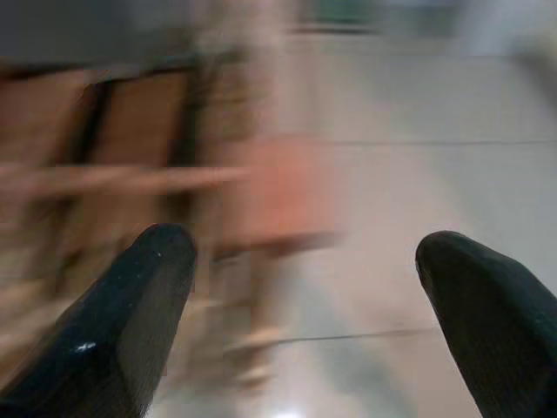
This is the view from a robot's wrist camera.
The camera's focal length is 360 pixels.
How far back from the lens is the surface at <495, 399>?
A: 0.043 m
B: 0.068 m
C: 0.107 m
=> B
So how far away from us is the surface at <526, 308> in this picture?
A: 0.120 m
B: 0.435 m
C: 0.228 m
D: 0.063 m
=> D
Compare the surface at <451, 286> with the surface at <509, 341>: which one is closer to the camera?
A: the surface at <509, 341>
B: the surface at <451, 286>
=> A
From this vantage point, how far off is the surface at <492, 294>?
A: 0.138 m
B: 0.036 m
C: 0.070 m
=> C
